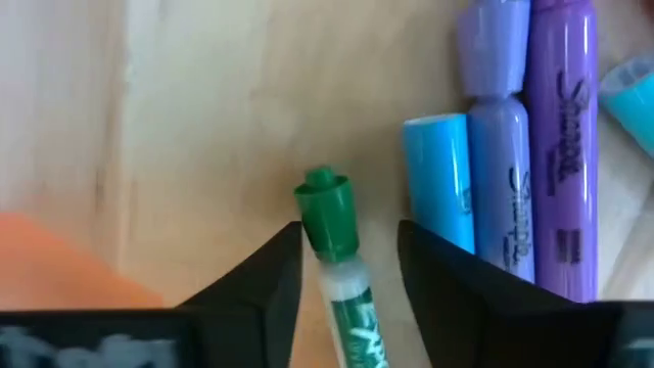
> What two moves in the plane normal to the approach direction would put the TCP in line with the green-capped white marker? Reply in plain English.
1.1cm left and 1.9cm up in the gripper's frame.
